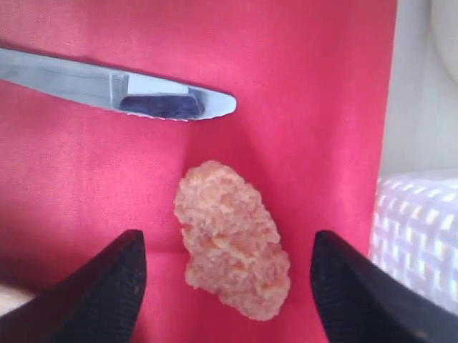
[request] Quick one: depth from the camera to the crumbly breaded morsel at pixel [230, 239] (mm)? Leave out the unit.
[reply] 135
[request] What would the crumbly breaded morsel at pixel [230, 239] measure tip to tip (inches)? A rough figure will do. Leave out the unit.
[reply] 3
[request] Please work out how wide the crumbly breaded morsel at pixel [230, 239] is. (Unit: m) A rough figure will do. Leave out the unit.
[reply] 0.04
